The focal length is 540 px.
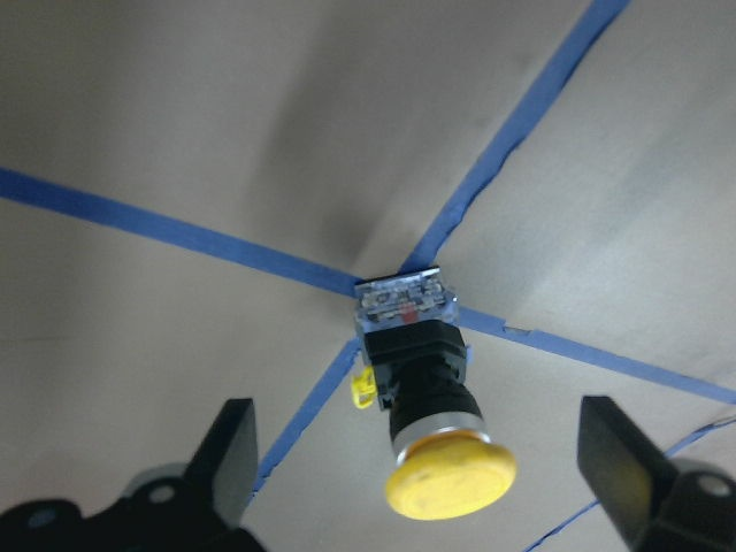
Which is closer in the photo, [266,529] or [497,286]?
[497,286]

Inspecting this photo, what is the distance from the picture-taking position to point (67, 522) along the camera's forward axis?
3.61 inches

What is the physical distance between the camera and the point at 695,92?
0.580 ft

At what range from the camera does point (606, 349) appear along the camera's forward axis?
0.865ft

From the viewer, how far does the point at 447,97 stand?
16.4cm

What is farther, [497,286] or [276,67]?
[497,286]

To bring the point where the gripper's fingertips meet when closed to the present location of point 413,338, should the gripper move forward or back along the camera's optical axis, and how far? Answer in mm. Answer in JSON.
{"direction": "forward", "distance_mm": 26}

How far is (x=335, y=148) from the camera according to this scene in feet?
0.554

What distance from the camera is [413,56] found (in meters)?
0.154

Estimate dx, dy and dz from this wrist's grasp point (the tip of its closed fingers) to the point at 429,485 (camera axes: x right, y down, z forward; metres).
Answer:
(0.003, 0.021, -0.007)

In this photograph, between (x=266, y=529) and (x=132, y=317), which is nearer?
(x=132, y=317)

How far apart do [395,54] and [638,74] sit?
0.079 m

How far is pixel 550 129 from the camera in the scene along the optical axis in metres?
0.177

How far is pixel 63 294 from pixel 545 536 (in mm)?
377

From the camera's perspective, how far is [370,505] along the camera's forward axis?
0.329 meters

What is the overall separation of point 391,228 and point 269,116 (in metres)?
0.059

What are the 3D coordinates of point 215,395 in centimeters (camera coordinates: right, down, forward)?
(-7.1, 5.3, 23.7)

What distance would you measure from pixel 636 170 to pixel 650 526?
14.2 centimetres

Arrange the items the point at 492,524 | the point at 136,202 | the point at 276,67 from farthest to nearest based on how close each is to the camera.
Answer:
the point at 492,524 > the point at 136,202 > the point at 276,67

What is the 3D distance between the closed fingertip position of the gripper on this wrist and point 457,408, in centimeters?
1.3

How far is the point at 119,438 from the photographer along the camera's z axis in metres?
0.246

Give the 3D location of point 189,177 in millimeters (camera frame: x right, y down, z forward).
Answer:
(-58, -30, 167)

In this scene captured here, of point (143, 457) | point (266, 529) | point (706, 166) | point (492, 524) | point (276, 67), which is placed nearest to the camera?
point (276, 67)

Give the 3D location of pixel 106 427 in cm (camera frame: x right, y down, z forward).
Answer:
(-12.1, 6.8, 23.9)

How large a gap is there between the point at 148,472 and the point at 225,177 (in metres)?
0.163

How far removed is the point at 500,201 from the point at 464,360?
58 mm

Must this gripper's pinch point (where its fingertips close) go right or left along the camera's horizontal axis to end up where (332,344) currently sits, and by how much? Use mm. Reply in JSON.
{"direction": "left", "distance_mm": 30}
